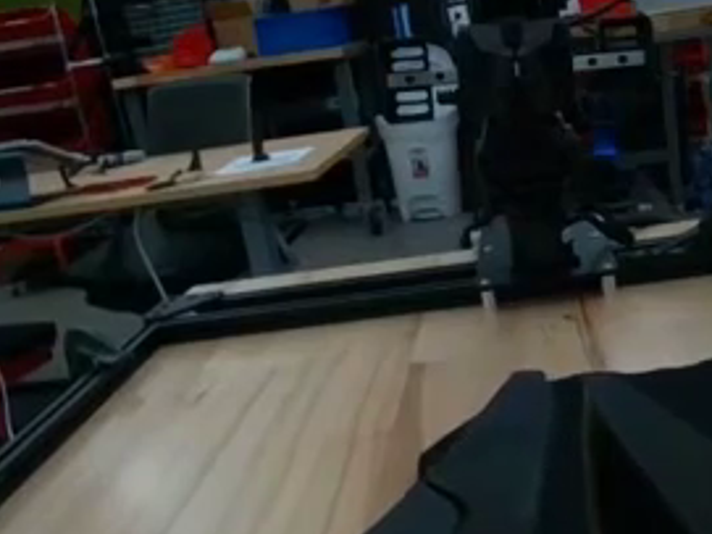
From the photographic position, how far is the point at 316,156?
2289 mm

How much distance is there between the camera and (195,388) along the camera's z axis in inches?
27.82

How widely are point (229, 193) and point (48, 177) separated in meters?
0.64

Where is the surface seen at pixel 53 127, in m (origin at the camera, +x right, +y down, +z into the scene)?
(-1.372, -0.644, 4.202)

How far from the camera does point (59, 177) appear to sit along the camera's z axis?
2.44 m

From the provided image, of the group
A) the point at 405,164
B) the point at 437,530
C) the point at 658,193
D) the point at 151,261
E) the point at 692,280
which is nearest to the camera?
the point at 437,530

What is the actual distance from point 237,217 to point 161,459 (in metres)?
2.06

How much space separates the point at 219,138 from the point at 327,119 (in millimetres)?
1436

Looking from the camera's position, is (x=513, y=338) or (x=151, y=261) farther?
(x=151, y=261)

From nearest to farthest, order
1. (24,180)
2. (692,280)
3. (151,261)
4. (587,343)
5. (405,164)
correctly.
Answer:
(587,343), (692,280), (24,180), (151,261), (405,164)

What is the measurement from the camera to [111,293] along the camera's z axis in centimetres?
268.8

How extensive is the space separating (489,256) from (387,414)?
25.4 cm

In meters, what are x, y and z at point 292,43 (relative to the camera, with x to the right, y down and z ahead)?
(-0.282, -1.055, 4.125)

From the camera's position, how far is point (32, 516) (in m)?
0.55

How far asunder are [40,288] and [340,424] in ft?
11.18

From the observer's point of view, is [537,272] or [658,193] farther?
[658,193]

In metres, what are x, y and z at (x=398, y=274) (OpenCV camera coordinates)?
(0.044, 0.008, 0.844)

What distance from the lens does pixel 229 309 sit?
2.770 ft

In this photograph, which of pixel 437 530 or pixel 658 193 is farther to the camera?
pixel 658 193

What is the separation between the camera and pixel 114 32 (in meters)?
4.47

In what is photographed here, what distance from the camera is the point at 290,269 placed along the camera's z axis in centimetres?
274.1

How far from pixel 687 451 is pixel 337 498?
43.8cm

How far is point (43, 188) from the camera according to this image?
235.0cm
